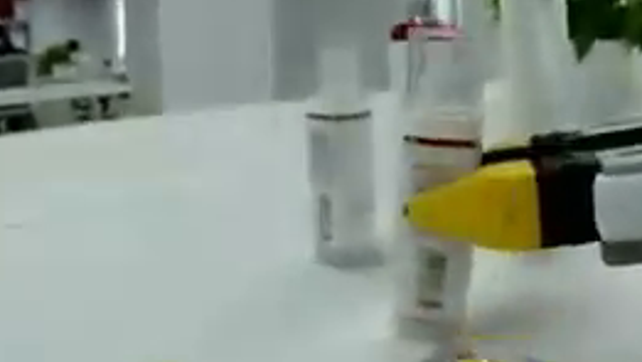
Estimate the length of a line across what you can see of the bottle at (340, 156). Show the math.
Actual size: about 3.3 cm
Edge pixels: (311, 158), (373, 154)
Size in pixels = sqrt((373 - 311)^2 + (158 - 154)^2) = 62 px
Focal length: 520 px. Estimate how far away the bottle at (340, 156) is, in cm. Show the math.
Distance from the camera = focal length * actual size / size in pixels = 520 * 3.3 / 62 = 27.7 cm
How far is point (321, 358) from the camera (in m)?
0.190
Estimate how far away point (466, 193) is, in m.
0.170
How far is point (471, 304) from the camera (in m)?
0.222
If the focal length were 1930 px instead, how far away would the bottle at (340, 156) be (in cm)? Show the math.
Distance from the camera = focal length * actual size / size in pixels = 1930 * 3.3 / 62 = 102.7 cm
